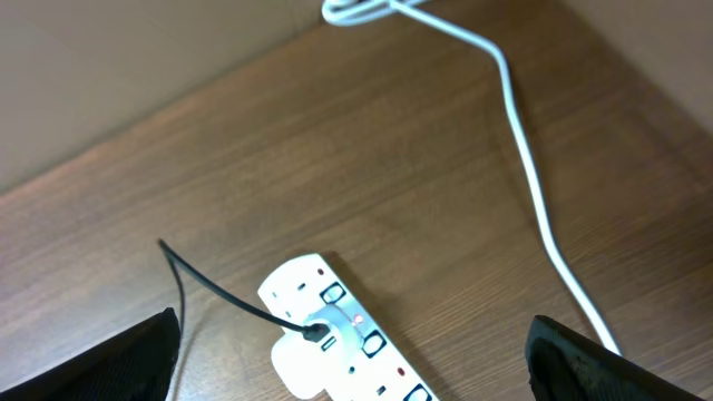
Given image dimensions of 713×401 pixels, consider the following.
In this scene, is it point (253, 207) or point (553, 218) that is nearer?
point (553, 218)

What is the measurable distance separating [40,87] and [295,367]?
0.382 m

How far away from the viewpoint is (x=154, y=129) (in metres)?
0.440

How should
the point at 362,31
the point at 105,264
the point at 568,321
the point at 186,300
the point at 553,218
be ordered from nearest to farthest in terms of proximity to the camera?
the point at 568,321 → the point at 553,218 → the point at 186,300 → the point at 105,264 → the point at 362,31

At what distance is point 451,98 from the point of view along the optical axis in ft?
1.278

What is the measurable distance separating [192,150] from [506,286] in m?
0.365

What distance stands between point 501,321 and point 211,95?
406mm

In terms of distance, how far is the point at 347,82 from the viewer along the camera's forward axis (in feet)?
1.371

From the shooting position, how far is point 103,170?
0.432 meters

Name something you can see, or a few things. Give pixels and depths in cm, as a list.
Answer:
- socket (333, 341): 27.1 cm

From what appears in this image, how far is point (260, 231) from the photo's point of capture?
14.72 inches

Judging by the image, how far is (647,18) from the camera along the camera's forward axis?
33.5 centimetres

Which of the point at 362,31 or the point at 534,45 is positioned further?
the point at 362,31

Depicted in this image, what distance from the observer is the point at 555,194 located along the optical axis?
33.9cm

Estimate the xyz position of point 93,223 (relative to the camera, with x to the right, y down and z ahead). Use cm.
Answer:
(-29.7, 2.7, 41.0)

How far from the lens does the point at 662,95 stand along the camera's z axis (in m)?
0.353

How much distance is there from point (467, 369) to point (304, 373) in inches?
5.39

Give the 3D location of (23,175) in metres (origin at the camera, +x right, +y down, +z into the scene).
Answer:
(-0.409, -0.030, 0.445)
